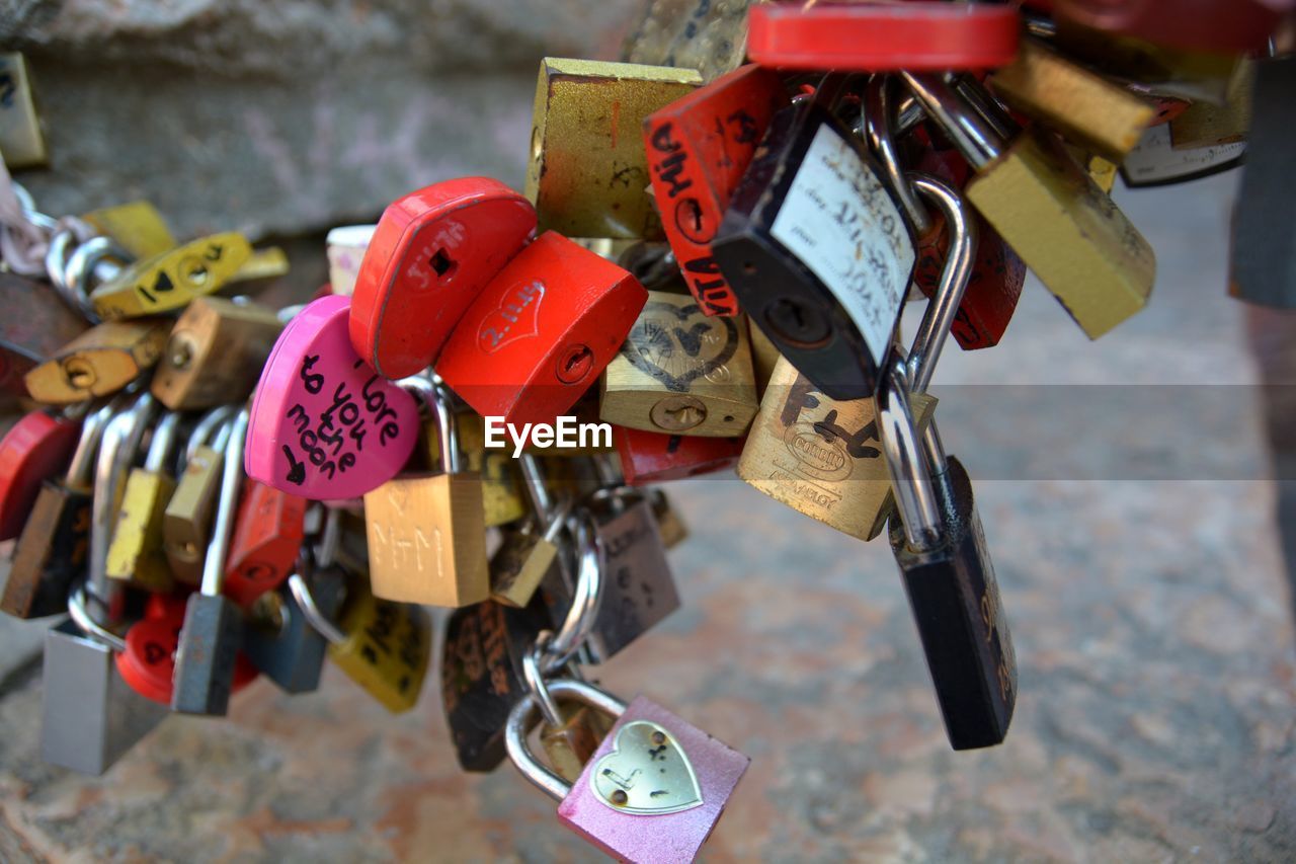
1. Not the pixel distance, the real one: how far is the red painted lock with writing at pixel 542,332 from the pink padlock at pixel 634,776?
100 mm
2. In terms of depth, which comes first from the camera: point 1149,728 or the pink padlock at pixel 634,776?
The pink padlock at pixel 634,776
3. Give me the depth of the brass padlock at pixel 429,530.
327 mm
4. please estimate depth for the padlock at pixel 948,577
268 mm
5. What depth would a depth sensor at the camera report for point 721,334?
315 mm
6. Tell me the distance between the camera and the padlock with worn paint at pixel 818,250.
245 mm
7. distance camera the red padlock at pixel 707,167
254 mm
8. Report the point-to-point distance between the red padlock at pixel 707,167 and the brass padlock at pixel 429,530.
117 mm
